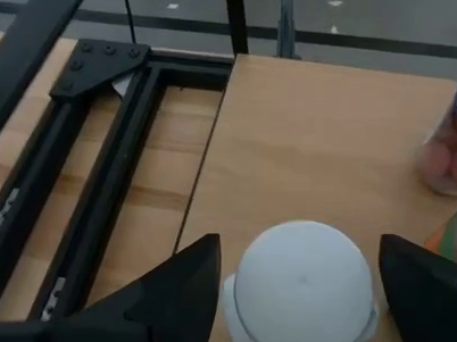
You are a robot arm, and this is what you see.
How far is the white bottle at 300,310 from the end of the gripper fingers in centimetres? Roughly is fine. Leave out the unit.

2

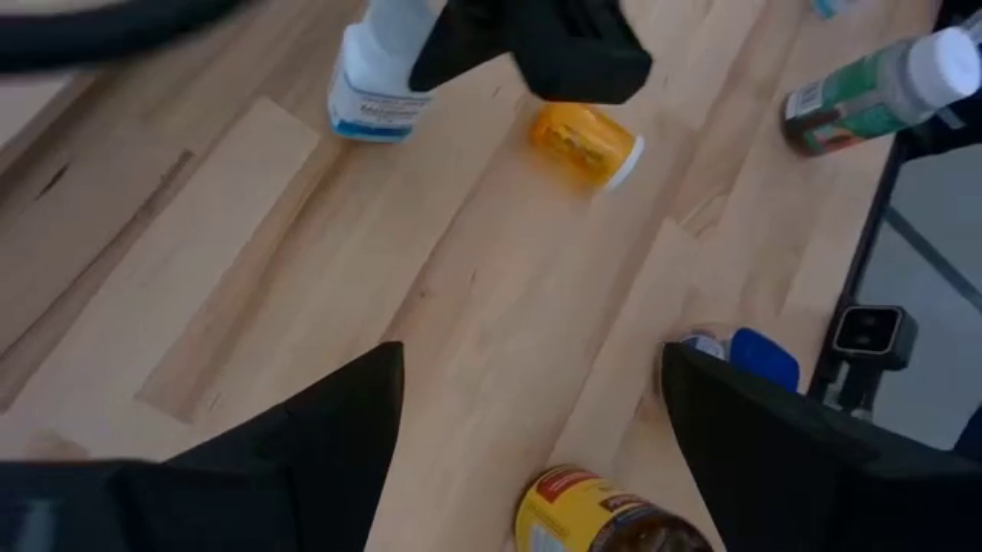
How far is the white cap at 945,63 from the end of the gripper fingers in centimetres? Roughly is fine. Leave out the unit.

42

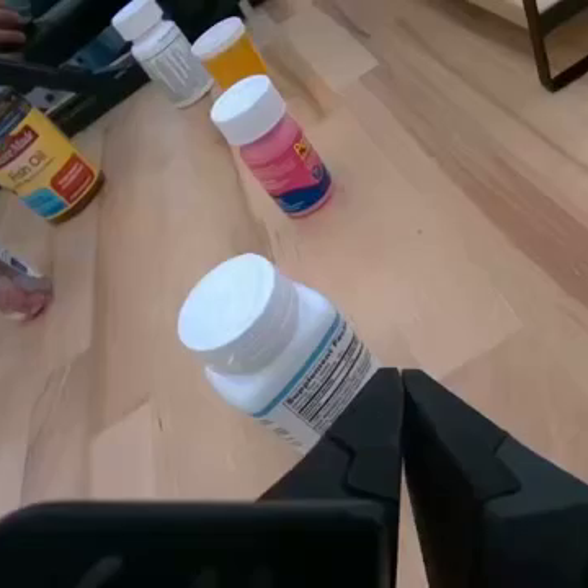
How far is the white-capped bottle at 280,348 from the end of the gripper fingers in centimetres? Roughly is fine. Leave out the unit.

7

